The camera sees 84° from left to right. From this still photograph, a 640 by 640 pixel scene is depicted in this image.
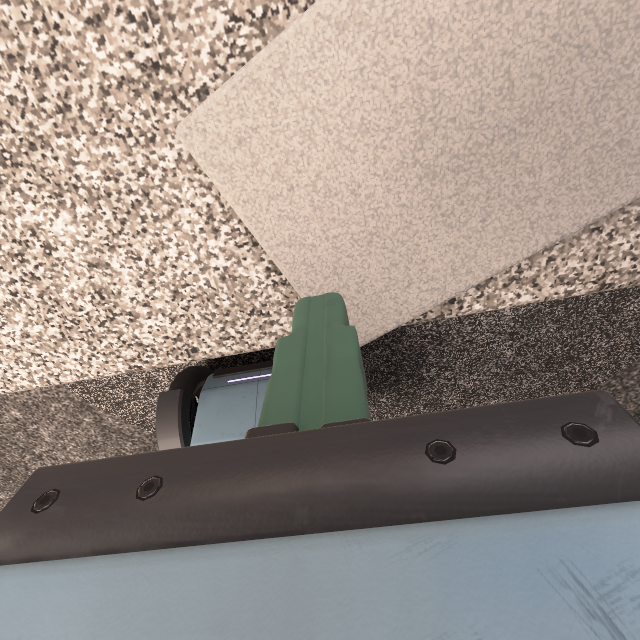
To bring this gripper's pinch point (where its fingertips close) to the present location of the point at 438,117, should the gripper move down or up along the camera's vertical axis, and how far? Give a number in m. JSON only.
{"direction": "up", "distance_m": 0.116}

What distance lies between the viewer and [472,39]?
0.19 metres

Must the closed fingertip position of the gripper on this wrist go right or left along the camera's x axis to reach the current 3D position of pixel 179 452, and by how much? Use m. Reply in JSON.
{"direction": "left", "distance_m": 0.028}

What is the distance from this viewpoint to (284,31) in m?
0.19

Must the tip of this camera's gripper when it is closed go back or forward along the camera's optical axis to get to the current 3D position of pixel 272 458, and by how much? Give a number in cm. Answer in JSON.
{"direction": "back", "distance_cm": 9.0}

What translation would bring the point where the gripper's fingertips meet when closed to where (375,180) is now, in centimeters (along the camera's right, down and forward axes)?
(3.4, -8.6, 7.2)

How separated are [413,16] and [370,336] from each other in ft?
0.65

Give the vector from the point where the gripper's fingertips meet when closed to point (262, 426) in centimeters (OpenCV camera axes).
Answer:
(-1.5, 2.7, -7.0)

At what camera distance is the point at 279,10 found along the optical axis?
195 mm

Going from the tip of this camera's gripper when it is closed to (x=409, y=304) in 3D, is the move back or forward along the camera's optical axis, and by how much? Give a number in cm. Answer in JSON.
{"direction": "forward", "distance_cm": 11.5}

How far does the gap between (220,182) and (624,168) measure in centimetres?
25.2

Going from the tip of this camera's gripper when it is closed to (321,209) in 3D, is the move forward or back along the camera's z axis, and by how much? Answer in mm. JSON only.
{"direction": "forward", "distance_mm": 82}

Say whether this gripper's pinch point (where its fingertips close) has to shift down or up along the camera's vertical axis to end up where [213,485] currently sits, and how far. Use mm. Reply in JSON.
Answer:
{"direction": "down", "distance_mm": 30}

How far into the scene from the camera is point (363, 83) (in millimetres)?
200

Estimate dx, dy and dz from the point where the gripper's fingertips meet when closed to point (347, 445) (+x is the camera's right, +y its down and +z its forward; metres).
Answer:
(0.003, 0.024, -0.091)

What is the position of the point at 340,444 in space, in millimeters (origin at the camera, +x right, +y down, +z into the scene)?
(4, 22, 62)

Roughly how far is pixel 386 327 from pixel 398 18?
0.617 ft

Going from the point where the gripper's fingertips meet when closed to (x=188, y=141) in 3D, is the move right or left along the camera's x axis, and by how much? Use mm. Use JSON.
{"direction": "left", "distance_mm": 81}

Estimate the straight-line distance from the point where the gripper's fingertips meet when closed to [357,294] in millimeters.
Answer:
116

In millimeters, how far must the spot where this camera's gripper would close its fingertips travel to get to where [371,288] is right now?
117
